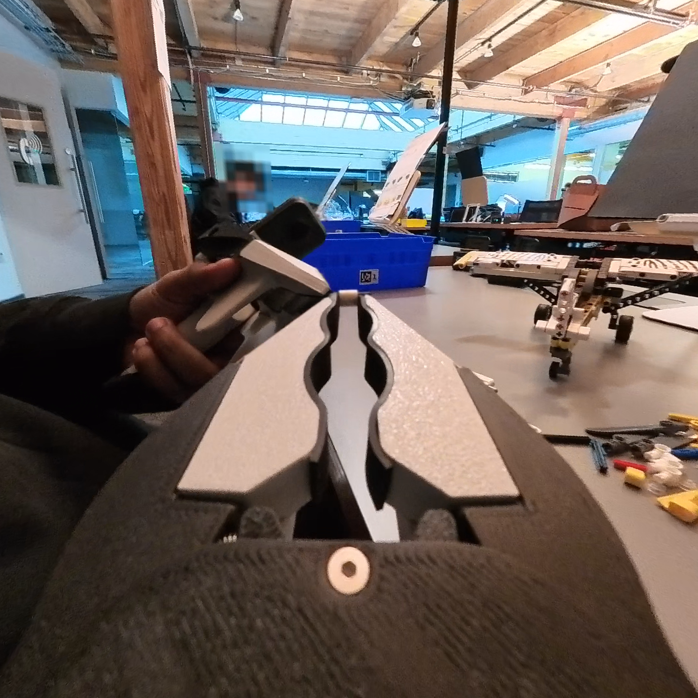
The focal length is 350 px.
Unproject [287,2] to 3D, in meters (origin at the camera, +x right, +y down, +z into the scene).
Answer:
(-0.726, -4.131, 3.921)

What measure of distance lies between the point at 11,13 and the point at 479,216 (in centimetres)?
538.0

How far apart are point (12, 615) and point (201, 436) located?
0.124m

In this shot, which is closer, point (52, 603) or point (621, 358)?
point (52, 603)

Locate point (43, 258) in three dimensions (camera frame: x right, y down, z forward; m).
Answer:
(-3.365, -1.012, 3.822)

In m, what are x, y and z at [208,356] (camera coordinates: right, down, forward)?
(-0.089, 0.004, 0.223)

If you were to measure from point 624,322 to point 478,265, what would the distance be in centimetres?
17.8

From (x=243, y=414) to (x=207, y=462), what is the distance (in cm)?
1.3

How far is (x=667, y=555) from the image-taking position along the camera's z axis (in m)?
0.161

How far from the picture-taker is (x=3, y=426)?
177 mm

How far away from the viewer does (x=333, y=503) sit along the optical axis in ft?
0.649

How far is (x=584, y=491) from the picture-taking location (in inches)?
2.61

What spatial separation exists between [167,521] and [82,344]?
9.34 inches

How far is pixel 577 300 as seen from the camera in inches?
12.94

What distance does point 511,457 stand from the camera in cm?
7.2

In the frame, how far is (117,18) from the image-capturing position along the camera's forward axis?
1.465 m

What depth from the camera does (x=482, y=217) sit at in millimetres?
3007

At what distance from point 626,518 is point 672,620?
0.162 feet

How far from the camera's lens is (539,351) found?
1.279 ft
